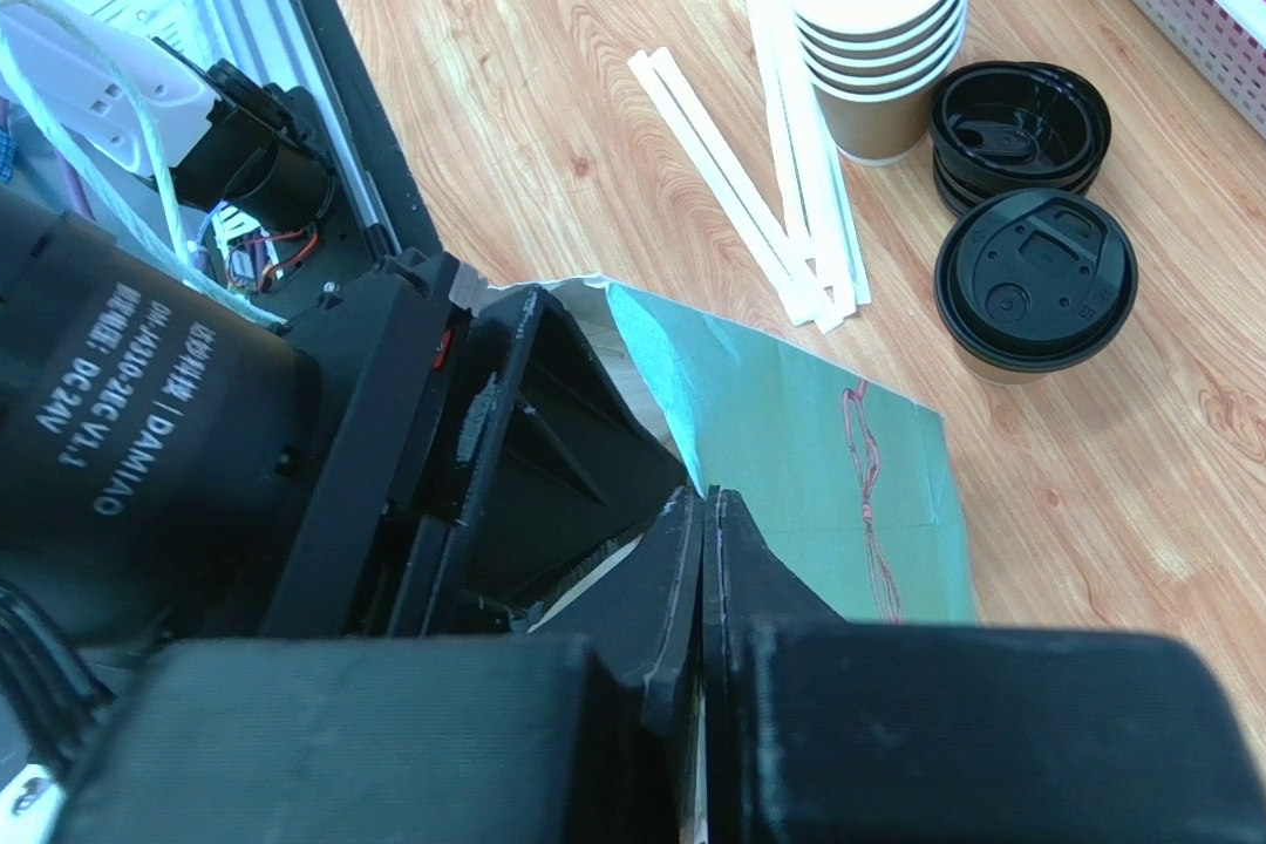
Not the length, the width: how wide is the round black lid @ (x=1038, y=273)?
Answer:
About 8.8 centimeters across.
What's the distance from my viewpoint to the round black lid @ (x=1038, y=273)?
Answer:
That's 34.1 centimeters.
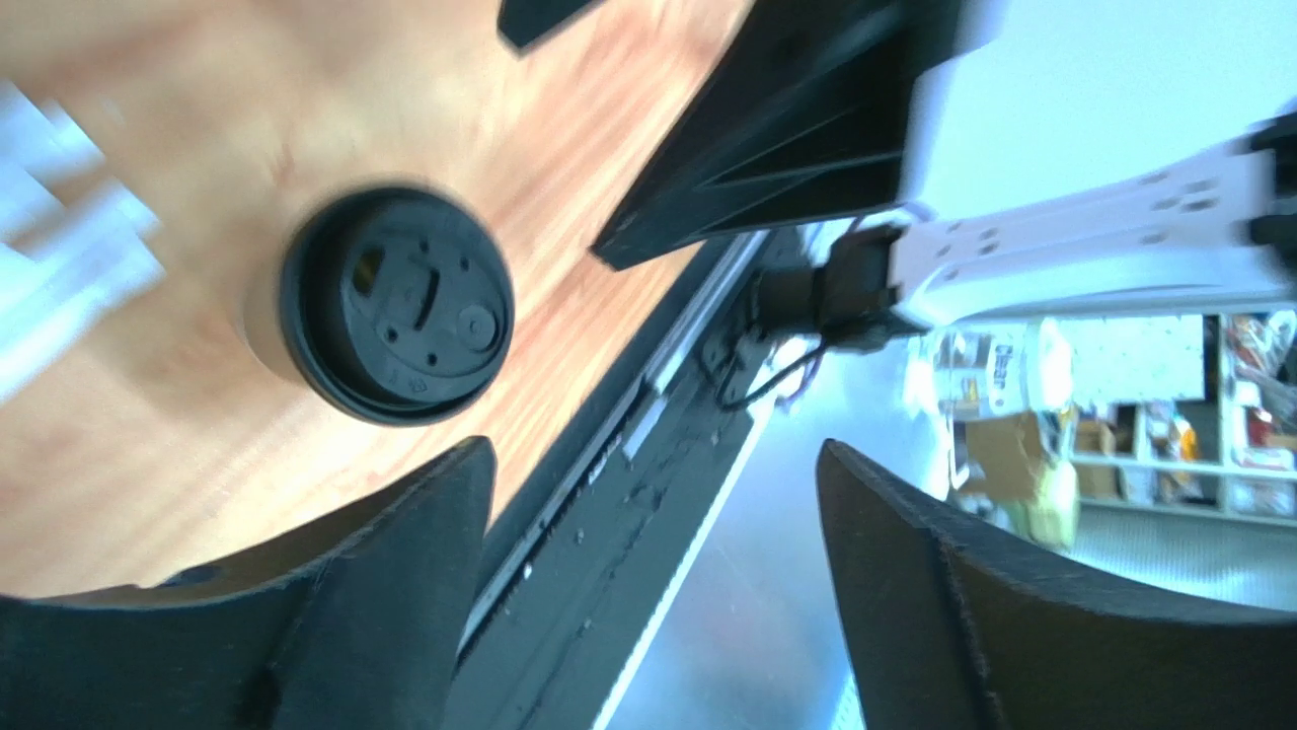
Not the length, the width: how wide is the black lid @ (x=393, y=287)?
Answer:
About 8.3 centimeters across.
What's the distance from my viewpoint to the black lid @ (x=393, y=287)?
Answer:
That's 22.4 centimeters.
